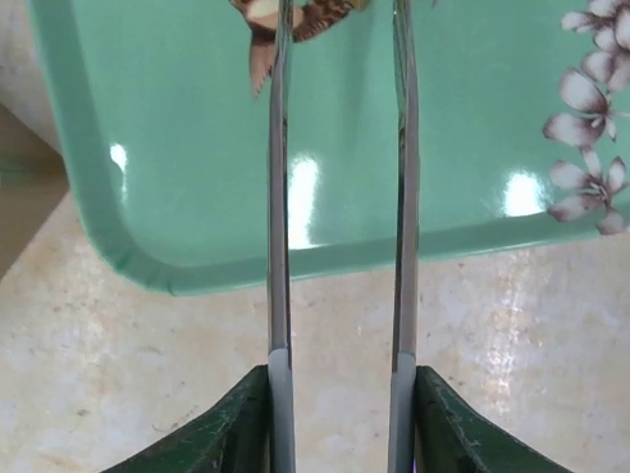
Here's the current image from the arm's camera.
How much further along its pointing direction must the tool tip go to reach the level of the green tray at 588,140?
The green tray at 588,140 is 132 millimetres ahead.
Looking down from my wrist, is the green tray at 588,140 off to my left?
No
